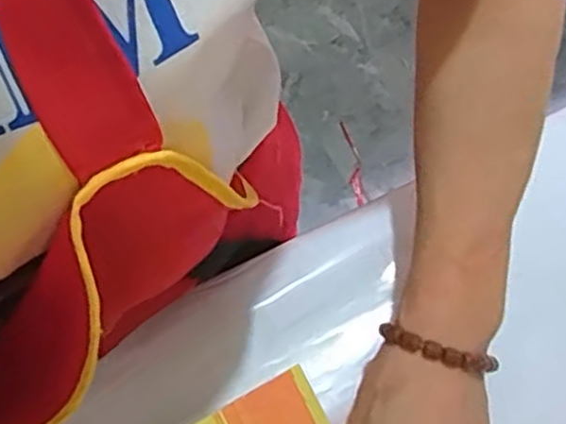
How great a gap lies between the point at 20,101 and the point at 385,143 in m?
1.28

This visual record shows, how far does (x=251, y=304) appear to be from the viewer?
413mm

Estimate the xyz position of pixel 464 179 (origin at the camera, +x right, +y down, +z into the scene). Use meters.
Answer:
(0.084, -0.015, 0.317)

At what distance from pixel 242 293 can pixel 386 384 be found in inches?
4.63

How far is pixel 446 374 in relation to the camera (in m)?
0.33

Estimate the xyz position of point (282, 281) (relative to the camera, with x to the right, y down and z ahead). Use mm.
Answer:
(0, 40, 416)

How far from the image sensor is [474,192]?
0.32 metres

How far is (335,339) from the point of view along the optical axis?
413 mm

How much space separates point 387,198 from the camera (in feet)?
1.42

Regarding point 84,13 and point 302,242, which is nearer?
point 84,13

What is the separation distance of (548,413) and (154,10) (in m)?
0.39

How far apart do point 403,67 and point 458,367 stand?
1198 mm

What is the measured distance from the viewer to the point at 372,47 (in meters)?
1.47

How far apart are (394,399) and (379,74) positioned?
120.3 cm

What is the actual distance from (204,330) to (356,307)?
9.1 cm

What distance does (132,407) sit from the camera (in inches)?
15.84

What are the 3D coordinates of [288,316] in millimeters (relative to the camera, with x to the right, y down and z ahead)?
(4, 60, 413)

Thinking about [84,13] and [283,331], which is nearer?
[84,13]

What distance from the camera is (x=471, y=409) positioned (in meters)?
0.34

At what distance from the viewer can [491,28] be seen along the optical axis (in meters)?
0.30
